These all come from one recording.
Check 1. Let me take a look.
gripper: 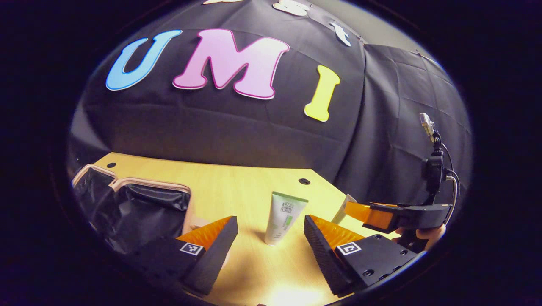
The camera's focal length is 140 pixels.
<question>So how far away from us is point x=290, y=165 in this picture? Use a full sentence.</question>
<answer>Point x=290, y=165 has a depth from the camera of 62.1cm.</answer>
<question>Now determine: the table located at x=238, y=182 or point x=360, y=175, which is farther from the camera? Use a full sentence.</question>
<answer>Between point x=360, y=175 and the table located at x=238, y=182, the one that lies farther from the camera is point x=360, y=175.</answer>
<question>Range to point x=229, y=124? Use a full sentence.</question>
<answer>Point x=229, y=124 lies at roughly 44.3cm from the camera.</answer>
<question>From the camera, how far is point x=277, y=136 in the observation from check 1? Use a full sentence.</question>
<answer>Seen from the camera, point x=277, y=136 in the observation from check 1 lies at a depth of 52.5cm.</answer>
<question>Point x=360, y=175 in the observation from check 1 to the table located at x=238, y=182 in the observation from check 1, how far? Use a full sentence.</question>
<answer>Between point x=360, y=175 in the observation from check 1 and the table located at x=238, y=182 in the observation from check 1, the distance is 65.1cm.</answer>
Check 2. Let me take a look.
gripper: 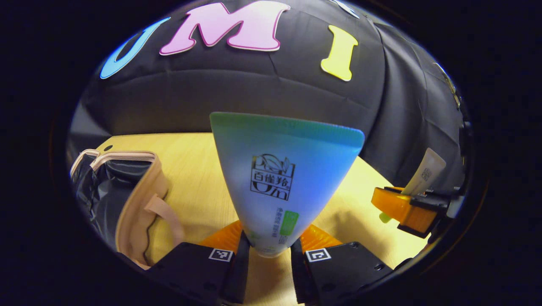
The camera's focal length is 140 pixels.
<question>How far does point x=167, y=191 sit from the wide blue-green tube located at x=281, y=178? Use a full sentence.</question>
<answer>The estimated distance from point x=167, y=191 to the wide blue-green tube located at x=281, y=178 is 24.3cm.</answer>
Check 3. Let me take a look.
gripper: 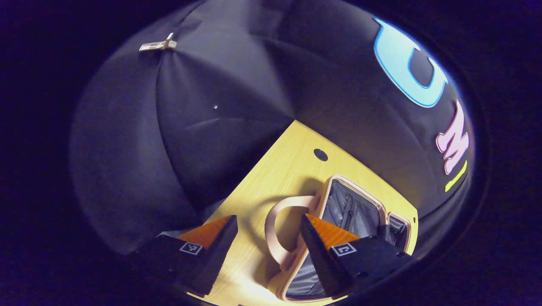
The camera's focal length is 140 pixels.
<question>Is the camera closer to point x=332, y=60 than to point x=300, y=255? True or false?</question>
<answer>False</answer>
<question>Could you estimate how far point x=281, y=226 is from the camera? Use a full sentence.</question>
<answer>The estimated depth of point x=281, y=226 from the camera is 21.2cm.</answer>
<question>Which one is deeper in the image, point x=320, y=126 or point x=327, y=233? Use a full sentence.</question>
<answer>Seen from the camera, of point x=327, y=233 and point x=320, y=126 the further one is point x=320, y=126.</answer>
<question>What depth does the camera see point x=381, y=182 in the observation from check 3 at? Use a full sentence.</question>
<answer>Looking through the camera, point x=381, y=182 in the observation from check 3 is about 44.7cm away.</answer>
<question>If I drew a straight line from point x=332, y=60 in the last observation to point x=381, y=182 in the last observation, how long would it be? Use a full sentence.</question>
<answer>The 3D distance between point x=332, y=60 in the last observation and point x=381, y=182 in the last observation comes to 58.2cm.</answer>
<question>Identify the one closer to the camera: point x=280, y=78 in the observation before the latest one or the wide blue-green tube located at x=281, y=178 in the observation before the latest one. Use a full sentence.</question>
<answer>Looking at point x=280, y=78 in the observation before the latest one and the wide blue-green tube located at x=281, y=178 in the observation before the latest one, the camera sits closer to the wide blue-green tube located at x=281, y=178 in the observation before the latest one.</answer>
